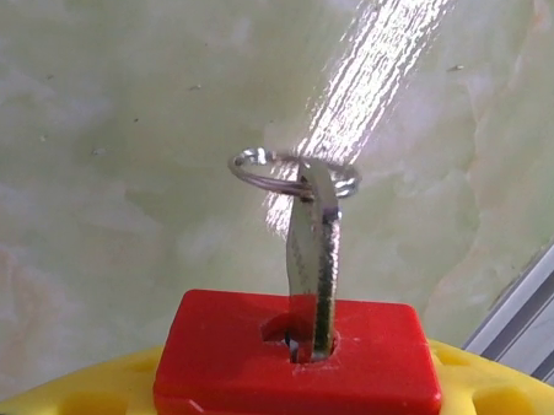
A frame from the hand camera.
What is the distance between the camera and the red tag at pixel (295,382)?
I'd estimate 6.5 cm.
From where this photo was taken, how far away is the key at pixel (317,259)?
It's 6.3 cm away.
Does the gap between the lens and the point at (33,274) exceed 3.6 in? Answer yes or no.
Yes.
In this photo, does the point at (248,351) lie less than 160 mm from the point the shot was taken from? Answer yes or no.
Yes.
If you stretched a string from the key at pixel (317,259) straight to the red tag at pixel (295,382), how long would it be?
1.7 cm or so.
